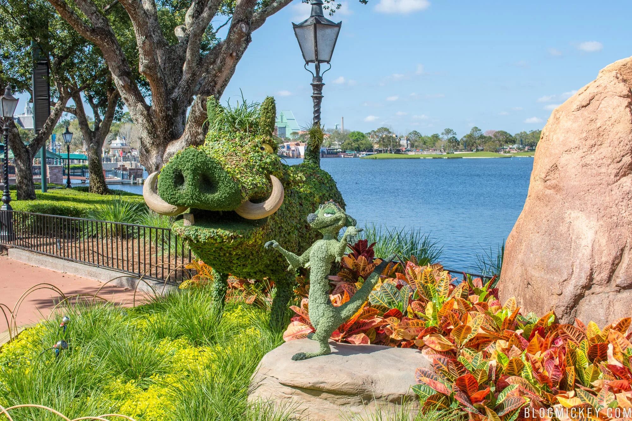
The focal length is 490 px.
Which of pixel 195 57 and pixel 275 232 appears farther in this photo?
pixel 195 57

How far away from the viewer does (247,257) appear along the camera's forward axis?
4633 millimetres

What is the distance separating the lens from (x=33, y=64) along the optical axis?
15242 mm

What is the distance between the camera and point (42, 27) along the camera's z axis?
15.0 m

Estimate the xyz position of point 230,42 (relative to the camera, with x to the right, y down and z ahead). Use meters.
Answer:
(-1.75, -3.42, 10.00)

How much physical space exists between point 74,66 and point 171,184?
16.8 meters

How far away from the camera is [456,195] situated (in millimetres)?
33312

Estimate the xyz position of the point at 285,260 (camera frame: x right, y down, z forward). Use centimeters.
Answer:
(-31, 51, 500)

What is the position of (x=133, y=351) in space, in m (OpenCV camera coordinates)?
(-1.61, 1.24, 4.32)

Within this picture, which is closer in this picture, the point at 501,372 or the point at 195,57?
the point at 501,372

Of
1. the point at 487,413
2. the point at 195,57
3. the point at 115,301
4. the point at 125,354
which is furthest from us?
the point at 195,57

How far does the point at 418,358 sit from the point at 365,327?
64 centimetres

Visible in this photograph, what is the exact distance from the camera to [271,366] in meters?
3.53

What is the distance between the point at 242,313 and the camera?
517cm

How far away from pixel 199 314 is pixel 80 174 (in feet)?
198

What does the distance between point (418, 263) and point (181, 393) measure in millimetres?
3443

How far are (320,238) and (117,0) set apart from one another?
1305 cm

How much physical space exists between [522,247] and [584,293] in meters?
0.66

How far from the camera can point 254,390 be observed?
11.7 feet

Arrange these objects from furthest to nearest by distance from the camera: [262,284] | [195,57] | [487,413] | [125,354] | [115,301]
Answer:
[195,57] > [115,301] > [262,284] > [125,354] > [487,413]

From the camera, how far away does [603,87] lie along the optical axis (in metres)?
4.12

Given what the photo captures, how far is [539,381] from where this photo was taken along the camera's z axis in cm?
332

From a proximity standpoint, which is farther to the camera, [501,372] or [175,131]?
[175,131]
